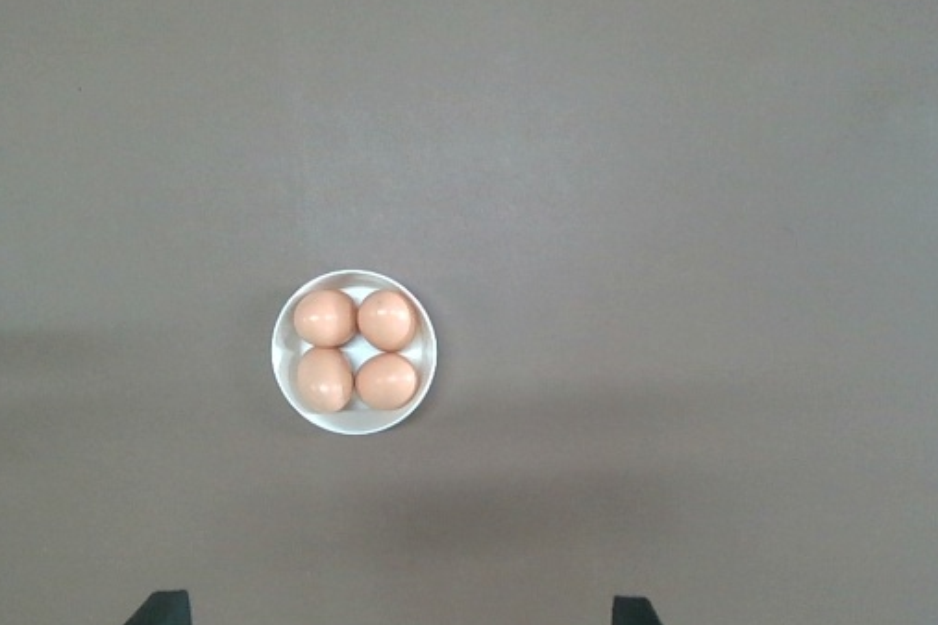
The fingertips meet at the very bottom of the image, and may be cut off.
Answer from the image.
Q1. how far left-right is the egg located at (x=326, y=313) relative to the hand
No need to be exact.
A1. 8 cm to the left.

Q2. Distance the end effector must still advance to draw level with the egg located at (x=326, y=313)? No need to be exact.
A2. Around 35 cm to go.

